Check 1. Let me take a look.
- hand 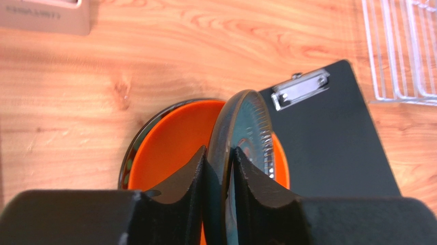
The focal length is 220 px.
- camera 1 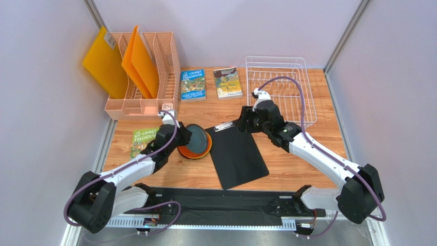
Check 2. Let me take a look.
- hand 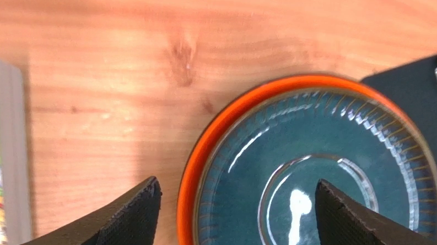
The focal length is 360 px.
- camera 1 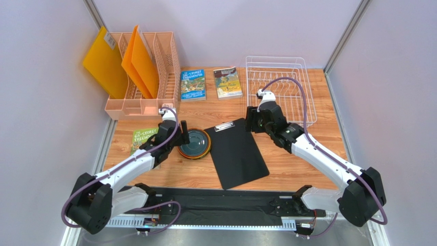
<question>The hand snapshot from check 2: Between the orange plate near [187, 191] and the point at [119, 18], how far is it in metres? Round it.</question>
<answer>0.11 m</answer>
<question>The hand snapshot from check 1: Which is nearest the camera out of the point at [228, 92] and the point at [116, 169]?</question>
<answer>the point at [116, 169]</answer>
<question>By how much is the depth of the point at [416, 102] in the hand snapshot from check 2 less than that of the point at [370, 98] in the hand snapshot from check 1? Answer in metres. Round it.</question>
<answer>0.11 m</answer>
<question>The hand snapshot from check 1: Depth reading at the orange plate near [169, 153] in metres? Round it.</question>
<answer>0.19 m</answer>
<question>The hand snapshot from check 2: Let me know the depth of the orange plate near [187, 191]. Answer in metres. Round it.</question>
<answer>0.18 m</answer>
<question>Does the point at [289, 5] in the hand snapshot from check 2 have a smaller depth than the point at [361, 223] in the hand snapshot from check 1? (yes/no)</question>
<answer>no</answer>
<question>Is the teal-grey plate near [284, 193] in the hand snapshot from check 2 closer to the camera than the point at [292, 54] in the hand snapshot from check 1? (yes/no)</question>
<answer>yes</answer>
